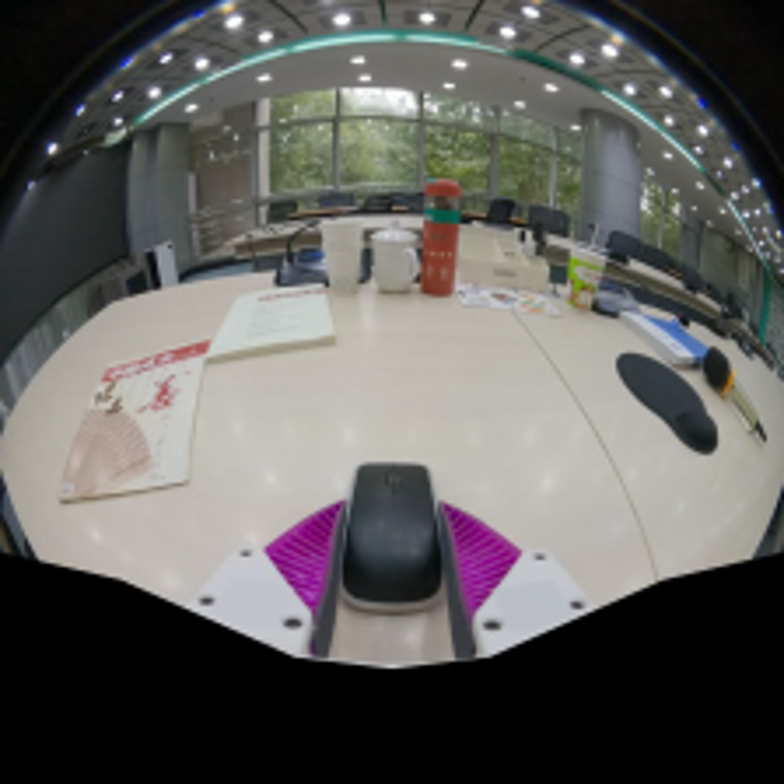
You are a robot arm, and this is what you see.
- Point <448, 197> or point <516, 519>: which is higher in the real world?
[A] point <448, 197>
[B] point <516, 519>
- A
